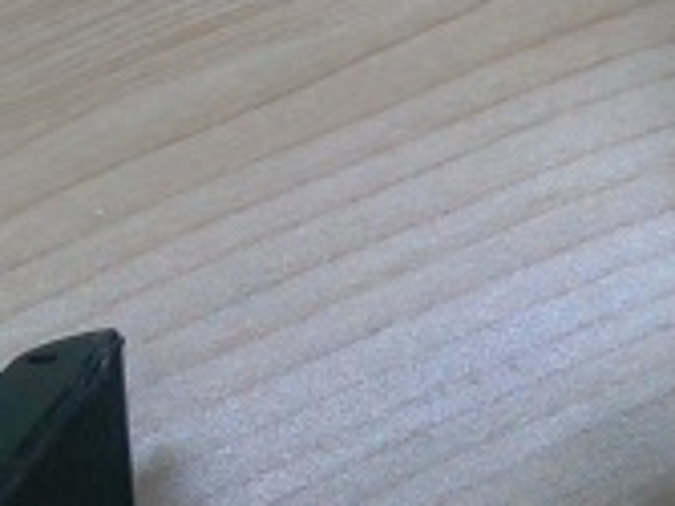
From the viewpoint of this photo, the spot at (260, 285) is 4.8in away.
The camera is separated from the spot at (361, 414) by 4.4in.
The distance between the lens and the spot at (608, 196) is 5.2in.
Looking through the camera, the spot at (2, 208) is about 5.1in away.
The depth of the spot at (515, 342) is 4.6in.
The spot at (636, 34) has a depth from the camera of 5.9in.
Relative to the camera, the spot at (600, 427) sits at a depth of 4.4in.
